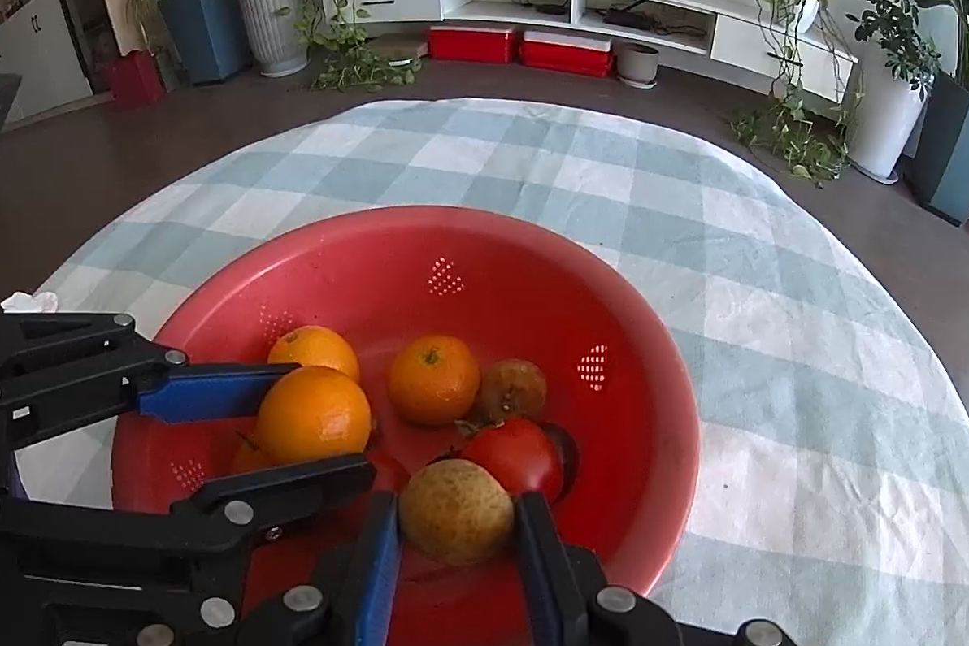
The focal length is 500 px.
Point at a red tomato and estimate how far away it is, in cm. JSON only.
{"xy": [510, 459], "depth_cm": 14.9}
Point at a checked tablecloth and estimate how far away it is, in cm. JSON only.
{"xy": [819, 386], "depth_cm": 21.2}
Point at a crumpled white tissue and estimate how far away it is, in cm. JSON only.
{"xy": [31, 302], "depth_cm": 25.1}
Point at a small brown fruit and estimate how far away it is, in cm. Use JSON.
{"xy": [512, 390], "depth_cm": 19.3}
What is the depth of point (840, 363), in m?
0.221
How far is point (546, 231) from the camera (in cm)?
20.0
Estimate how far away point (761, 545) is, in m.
0.169
